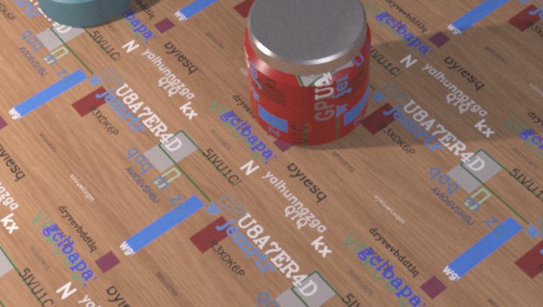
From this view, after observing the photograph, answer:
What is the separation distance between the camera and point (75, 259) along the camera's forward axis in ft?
2.26

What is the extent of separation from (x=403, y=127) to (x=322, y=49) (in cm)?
11.1

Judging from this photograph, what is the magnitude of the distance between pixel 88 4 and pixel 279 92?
20.1 cm

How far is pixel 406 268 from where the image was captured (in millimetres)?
673

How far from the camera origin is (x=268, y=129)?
0.73 m

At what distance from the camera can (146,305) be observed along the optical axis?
666mm

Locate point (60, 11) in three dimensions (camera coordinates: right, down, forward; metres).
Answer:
(-0.169, -0.115, 0.803)

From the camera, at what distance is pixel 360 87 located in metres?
0.71

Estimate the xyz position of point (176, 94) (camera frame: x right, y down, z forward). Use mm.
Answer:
(-73, -46, 773)

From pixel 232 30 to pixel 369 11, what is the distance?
0.11 meters

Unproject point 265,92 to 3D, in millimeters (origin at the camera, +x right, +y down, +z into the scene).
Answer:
(-5, -43, 699)

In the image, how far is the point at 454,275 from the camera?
2.192ft

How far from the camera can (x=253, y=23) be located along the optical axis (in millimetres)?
683

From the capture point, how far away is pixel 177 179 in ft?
2.38

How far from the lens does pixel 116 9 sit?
0.81 meters

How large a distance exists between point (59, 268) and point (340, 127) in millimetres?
221
